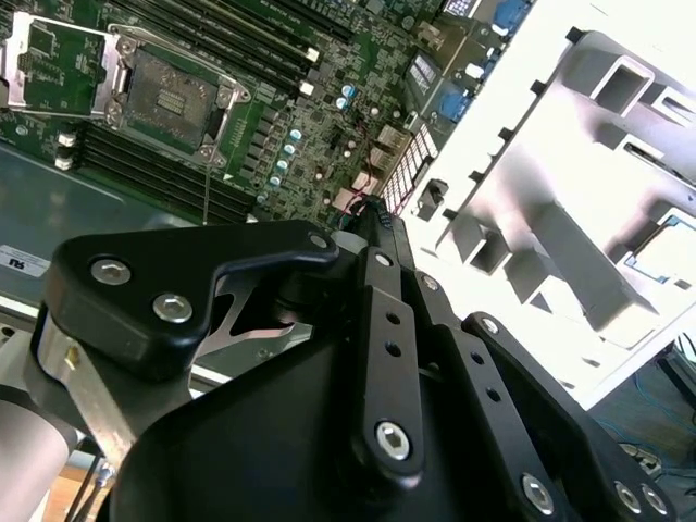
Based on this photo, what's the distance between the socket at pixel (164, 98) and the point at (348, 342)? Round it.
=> 29 cm
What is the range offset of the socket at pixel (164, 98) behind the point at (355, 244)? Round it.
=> 18 cm
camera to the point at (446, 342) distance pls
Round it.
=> 10 cm
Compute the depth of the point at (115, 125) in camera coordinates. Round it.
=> 32 cm
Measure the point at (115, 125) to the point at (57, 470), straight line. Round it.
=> 32 cm
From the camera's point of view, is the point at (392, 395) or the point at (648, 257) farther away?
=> the point at (648, 257)
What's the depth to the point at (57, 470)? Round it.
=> 39 cm
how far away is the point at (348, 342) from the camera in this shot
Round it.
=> 9 cm
